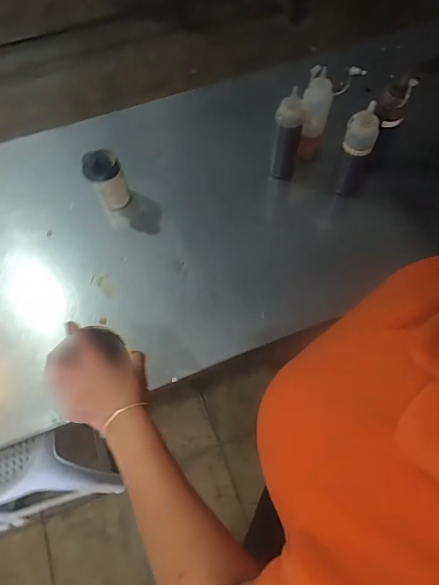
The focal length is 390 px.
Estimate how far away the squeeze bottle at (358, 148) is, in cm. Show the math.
Opposite edges: (371, 100), (346, 196)
Physical span ≈ 17.5 cm
Span in pixels = √((371 − 346)² + (196 − 100)²) = 99 px
Distance = focal length × physical span ÷ span in pixels = 390 × 17.5 ÷ 99 = 68.9 cm
